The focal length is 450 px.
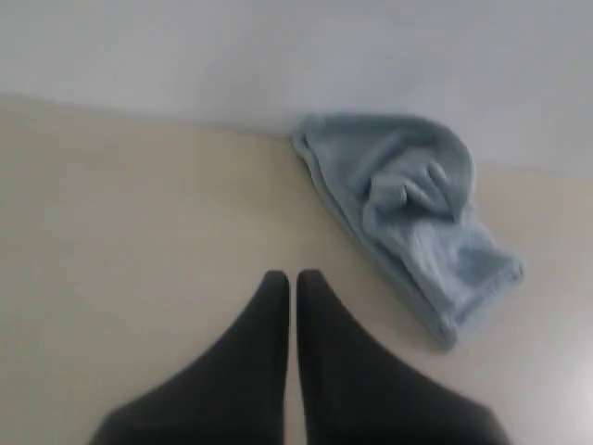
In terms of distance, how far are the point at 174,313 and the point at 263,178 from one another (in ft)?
0.703

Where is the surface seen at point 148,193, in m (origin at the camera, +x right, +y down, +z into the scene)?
(-0.142, -0.008, 0.444)

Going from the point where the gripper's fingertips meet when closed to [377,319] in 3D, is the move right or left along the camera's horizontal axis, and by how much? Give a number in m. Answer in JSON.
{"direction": "right", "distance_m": 0.078}

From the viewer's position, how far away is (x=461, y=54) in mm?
579

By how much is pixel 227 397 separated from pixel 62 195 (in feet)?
1.301

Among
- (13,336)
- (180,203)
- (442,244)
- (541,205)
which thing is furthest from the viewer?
(541,205)

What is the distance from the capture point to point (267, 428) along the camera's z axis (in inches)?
2.01

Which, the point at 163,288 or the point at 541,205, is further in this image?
the point at 541,205

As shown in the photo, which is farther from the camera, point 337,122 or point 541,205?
point 541,205

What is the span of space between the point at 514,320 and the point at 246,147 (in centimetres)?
37.0

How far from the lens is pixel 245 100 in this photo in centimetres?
54.9

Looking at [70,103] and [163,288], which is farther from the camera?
[70,103]

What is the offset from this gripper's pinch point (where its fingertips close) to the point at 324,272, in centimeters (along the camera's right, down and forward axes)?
(2.8, 3.8, 33.6)

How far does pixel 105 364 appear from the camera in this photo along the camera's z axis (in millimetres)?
315

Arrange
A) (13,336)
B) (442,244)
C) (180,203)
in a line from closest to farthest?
1. (13,336)
2. (180,203)
3. (442,244)

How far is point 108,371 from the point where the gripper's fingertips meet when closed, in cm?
24.6

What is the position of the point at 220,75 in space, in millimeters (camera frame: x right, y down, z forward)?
(-84, -141, 512)

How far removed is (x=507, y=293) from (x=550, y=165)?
0.417 meters

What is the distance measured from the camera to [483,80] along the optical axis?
0.628 m

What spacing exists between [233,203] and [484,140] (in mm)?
467

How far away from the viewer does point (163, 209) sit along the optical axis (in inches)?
17.15

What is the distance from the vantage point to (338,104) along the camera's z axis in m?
0.595

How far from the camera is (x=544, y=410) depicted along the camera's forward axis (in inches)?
17.30

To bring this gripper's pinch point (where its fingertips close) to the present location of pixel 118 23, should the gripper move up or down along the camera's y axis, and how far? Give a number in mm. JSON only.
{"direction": "up", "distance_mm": 201}

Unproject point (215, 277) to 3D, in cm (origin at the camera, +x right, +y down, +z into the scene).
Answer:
(-6.9, 6.6, 39.9)

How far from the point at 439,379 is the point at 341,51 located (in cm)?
36.2

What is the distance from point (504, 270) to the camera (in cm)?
52.8
